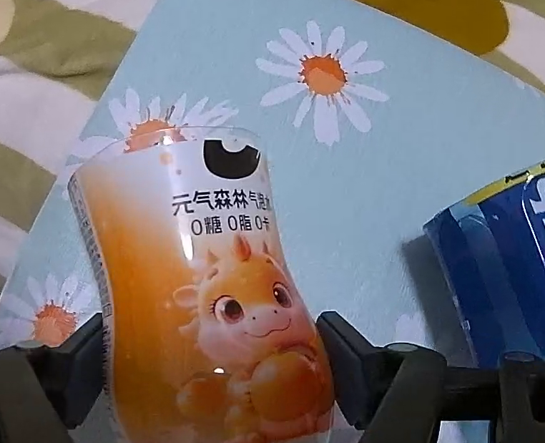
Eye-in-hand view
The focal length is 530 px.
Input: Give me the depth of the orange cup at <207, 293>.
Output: Roughly 11 cm from the viewpoint.
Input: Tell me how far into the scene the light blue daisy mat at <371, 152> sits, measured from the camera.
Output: Its depth is about 20 cm.
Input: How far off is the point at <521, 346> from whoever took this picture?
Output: Roughly 14 cm from the viewpoint.
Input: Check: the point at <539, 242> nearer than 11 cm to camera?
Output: no
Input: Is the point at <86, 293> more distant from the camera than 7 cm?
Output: yes
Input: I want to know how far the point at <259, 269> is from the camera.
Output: That's 12 cm.
